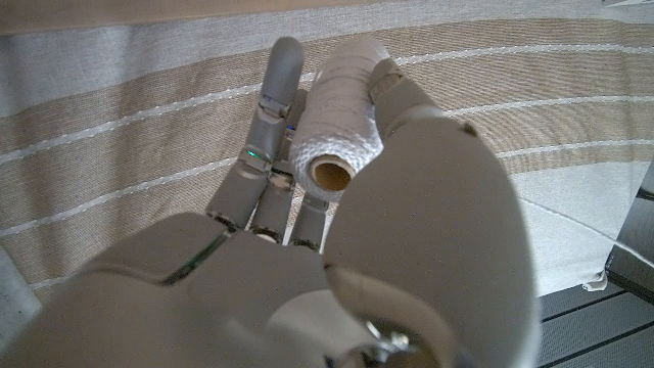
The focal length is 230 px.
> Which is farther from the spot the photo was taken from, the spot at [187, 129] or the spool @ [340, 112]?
spot at [187, 129]
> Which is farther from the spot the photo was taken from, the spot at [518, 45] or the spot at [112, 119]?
spot at [518, 45]
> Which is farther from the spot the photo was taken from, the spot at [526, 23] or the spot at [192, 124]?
spot at [526, 23]
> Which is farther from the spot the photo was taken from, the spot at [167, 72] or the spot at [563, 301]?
spot at [563, 301]
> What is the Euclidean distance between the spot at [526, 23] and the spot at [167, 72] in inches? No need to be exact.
27
